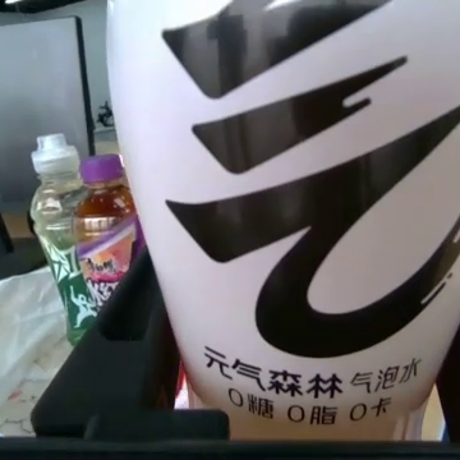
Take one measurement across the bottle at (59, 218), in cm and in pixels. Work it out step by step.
Real span ≈ 21.4 cm
Edges: (52, 134), (70, 343)
Span in the image = √((70 − 52)² + (343 − 134)²) = 210 px
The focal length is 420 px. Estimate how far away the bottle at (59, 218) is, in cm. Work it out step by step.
Depth = focal length × real span / span in the image = 420 × 21.4 / 210 = 42.8 cm
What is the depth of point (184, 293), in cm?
7.2
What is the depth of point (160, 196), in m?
0.063
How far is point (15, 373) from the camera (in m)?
0.431
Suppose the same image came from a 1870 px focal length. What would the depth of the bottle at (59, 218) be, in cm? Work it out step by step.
Depth = focal length × real span / span in the image = 1870 × 21.4 / 210 = 190.6 cm
